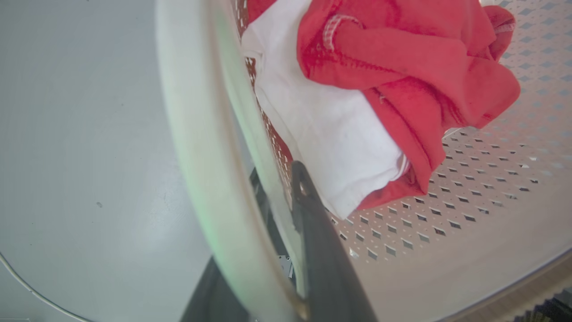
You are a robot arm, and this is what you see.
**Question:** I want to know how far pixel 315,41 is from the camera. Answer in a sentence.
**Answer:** It's roughly 13.8 centimetres from the lens.

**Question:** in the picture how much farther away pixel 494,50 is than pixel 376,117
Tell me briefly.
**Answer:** Roughly 2.6 centimetres.

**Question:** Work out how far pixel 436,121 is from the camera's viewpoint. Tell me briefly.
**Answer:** Roughly 15.1 centimetres from the viewpoint.

